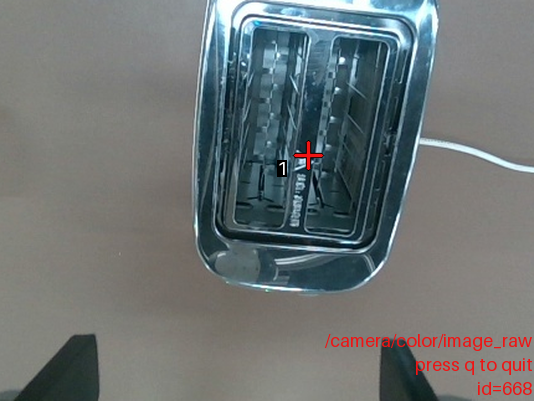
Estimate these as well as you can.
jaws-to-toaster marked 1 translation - right by 36 millimetres; up by 52 millimetres; forward by 181 millimetres
